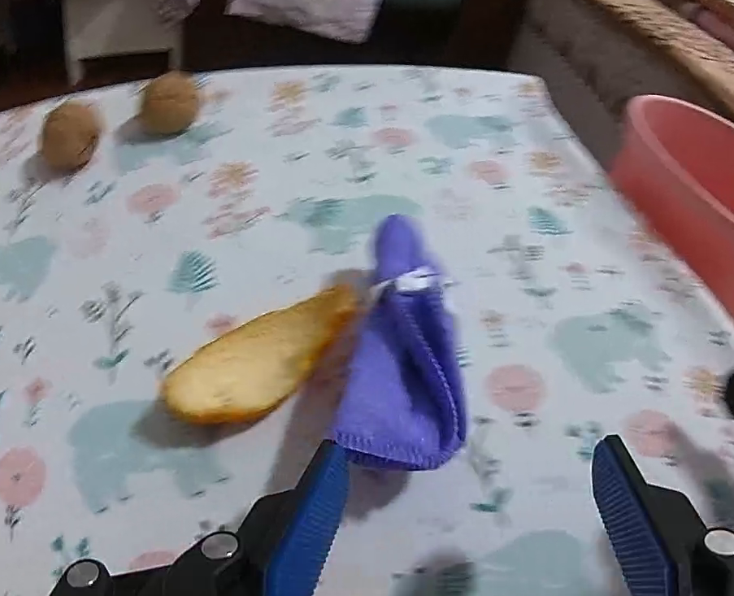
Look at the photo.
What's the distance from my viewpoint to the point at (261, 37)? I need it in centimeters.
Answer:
around 121.2 cm
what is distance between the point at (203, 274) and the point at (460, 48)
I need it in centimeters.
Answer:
around 130.5 cm
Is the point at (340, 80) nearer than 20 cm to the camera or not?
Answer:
no
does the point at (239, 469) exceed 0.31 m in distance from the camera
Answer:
no
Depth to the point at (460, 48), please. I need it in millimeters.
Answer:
around 1264 mm
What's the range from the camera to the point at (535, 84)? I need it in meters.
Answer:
around 0.346 m
